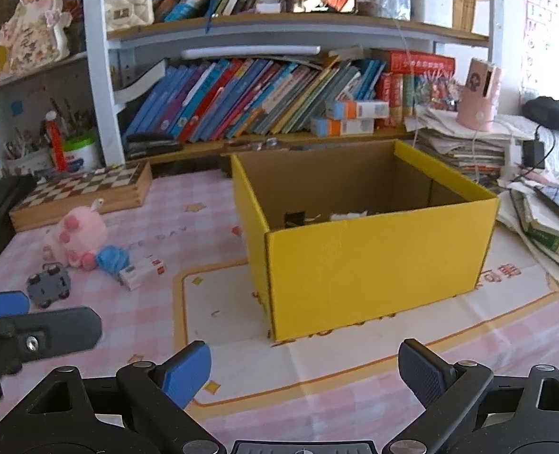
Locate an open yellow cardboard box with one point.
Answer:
(376, 255)

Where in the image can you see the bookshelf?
(257, 89)

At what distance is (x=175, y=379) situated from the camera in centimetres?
9.3

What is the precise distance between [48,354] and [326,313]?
0.801 ft

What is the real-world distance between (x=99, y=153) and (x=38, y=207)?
10.45 inches

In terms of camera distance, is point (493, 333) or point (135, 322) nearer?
point (493, 333)

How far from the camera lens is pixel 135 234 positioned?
51.6 centimetres

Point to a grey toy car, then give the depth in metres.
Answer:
[50, 286], 0.369 metres

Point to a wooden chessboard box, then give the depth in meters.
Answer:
(87, 191), 0.580 meters

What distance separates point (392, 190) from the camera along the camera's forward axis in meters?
0.51

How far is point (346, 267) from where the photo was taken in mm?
291

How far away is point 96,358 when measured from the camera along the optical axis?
0.30 meters

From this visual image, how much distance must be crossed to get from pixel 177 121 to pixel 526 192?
733mm

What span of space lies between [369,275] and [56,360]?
327mm

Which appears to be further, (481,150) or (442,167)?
(481,150)

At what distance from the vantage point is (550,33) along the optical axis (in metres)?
1.00

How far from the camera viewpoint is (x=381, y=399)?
0.26 meters

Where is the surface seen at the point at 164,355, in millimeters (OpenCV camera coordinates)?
(-111, 119, 306)

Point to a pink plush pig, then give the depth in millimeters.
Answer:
(77, 236), 421 millimeters

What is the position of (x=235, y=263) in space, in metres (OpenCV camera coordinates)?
(-0.054, 0.045, 0.433)

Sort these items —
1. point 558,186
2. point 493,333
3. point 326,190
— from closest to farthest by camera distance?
point 493,333 < point 326,190 < point 558,186

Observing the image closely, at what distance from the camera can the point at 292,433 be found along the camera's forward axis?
249mm
